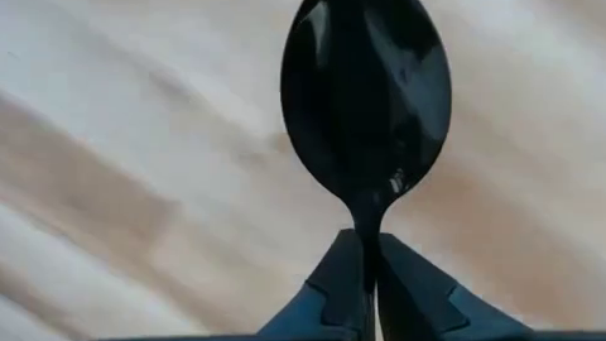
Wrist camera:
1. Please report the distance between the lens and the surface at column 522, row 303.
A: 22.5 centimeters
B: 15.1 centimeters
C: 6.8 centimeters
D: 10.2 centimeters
B
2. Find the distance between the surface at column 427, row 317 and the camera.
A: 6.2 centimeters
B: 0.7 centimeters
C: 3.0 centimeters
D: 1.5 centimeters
A
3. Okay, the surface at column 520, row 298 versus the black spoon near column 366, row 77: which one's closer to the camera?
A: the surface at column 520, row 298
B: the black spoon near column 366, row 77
B
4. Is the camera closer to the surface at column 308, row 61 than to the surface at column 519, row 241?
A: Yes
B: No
A
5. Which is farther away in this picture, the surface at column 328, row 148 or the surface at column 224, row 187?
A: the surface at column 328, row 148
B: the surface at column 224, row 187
B
